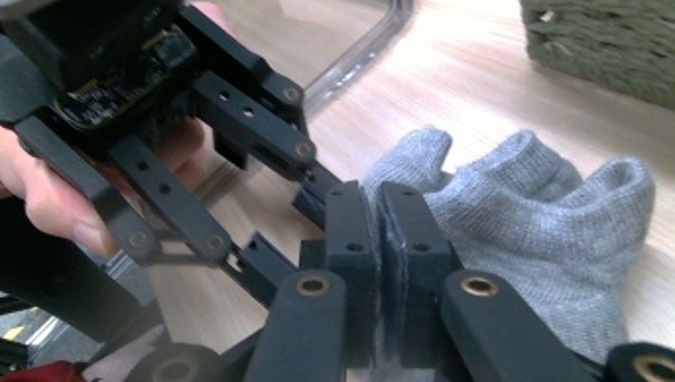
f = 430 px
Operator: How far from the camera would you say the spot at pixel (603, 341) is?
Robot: That's 9.2 centimeters.
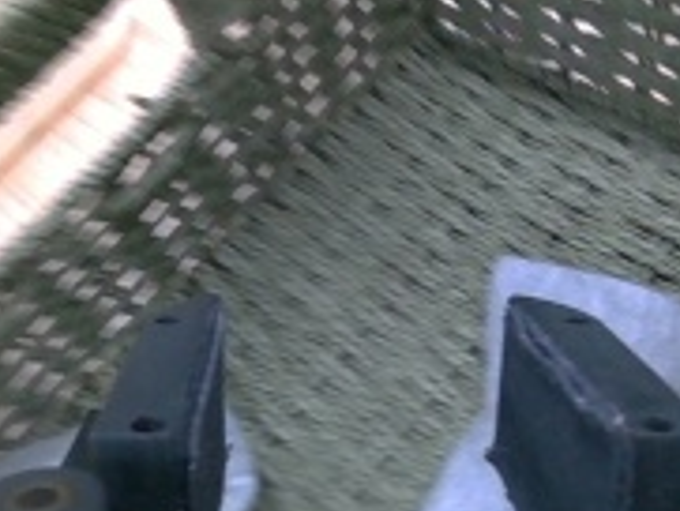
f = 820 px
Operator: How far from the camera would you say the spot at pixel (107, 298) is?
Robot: That's 22.8 centimeters.
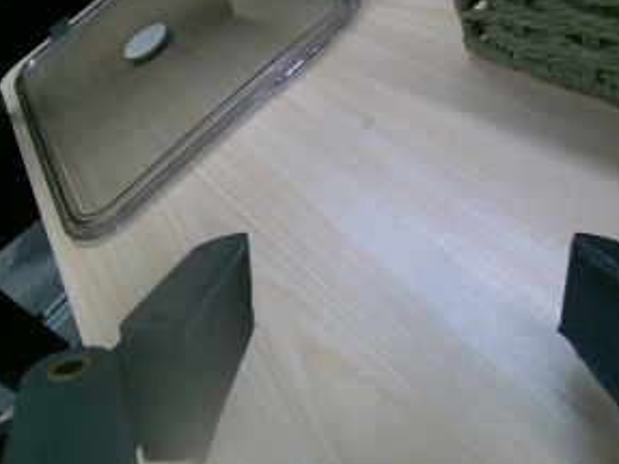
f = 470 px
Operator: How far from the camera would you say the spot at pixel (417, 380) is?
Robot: That's 13.0 centimeters.
